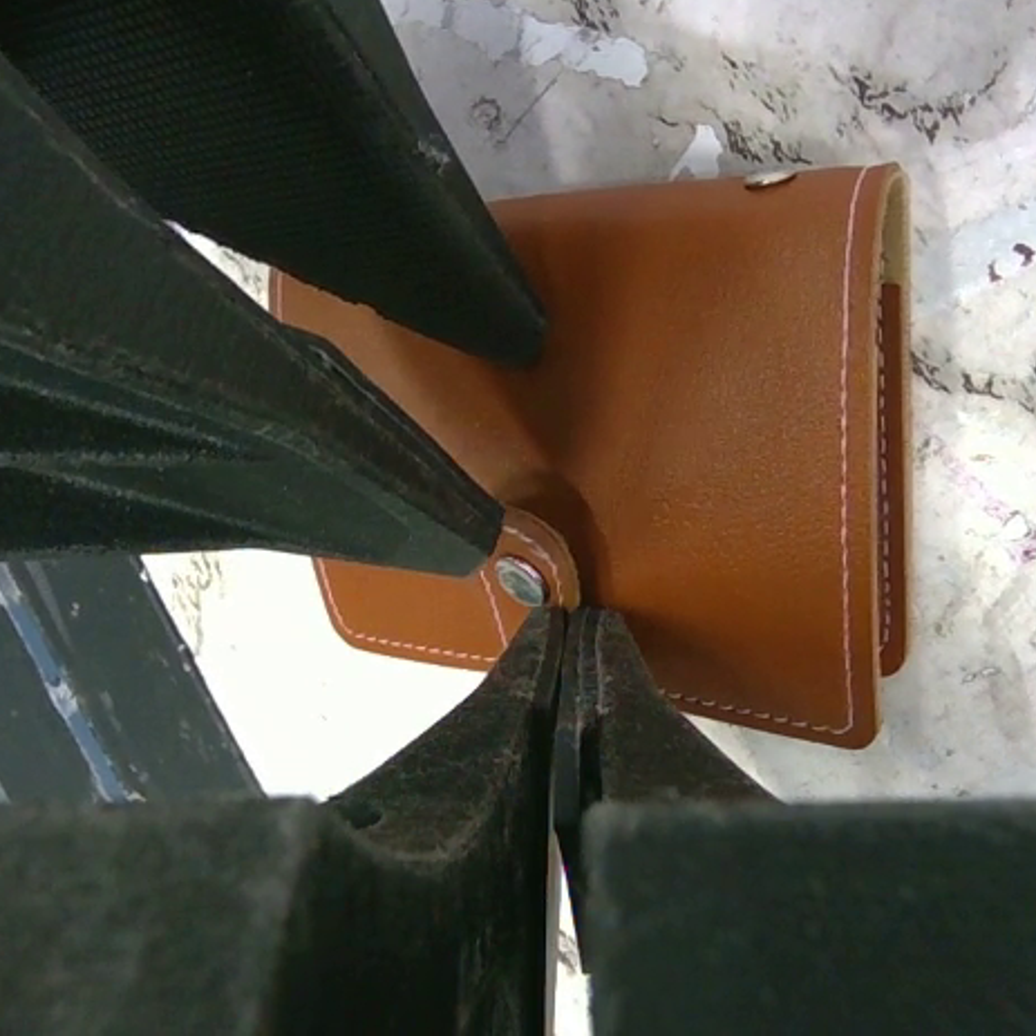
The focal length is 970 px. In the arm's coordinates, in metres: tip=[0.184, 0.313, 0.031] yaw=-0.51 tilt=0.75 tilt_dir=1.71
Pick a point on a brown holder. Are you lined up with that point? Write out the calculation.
Brown holder: pixel (688, 453)
Spot straight below the gripper: (636, 582)
Gap right in the image ≈ 0.017 m
Gap up in the image ≈ 0.029 m
Image right, in the arm's axes = (cos(yaw), sin(yaw)) = (cos(-0.51), sin(-0.51)) = (0.873, -0.488)
Image up, in the arm's axes = (-sin(yaw), cos(yaw)) = (0.488, 0.873)
Move = gap right * image right + gap up * image up = 0.017 * (0.873, -0.488) + 0.029 * (0.488, 0.873) = (0.029, 0.017) m
New position = tip + move = (0.184, 0.313) + (0.029, 0.017) = (0.213, 0.330) m
Length of the move = sqrt(0.029^2 + 0.017^2) = 0.034 m
Lined up (within 0.02 m)? 0.034 >= 0.02, so no
